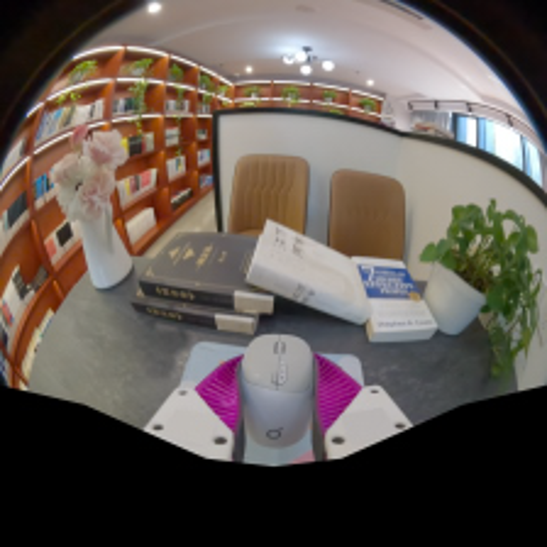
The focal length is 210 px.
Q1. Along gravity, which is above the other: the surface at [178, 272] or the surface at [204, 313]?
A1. the surface at [178, 272]

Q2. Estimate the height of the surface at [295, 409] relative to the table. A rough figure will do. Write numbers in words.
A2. fifteen centimetres

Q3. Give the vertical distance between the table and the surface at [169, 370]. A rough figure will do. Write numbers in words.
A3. zero centimetres

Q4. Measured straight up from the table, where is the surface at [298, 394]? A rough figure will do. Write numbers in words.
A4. sixteen centimetres

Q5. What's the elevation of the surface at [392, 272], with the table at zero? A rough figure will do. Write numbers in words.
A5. three centimetres

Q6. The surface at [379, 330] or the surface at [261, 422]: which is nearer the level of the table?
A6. the surface at [379, 330]

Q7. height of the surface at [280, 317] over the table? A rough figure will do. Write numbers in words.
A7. zero centimetres

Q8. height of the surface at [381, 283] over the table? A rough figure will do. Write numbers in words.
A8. three centimetres

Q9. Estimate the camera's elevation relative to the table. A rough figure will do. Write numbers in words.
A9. twenty-eight centimetres

